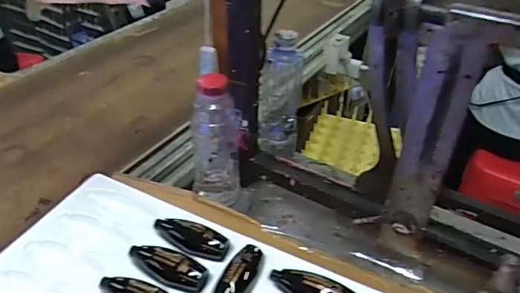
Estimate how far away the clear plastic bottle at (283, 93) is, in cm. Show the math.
Edge pixels: (287, 29), (275, 154)
True size ≈ 18.3 cm
Size in pixels = √((287 − 275)² + (154 − 29)²) = 126 px
Focal length ≈ 440 px
Depth = focal length × true size / size in pixels = 440 × 18.3 / 126 = 63.9 cm
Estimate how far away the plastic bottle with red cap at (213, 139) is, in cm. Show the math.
Edge pixels: (215, 73), (218, 203)
True size ≈ 18.1 cm
Size in pixels = √((218 − 215)² + (203 − 73)²) = 130 px
Depth = focal length × true size / size in pixels = 440 × 18.1 / 130 = 61.3 cm
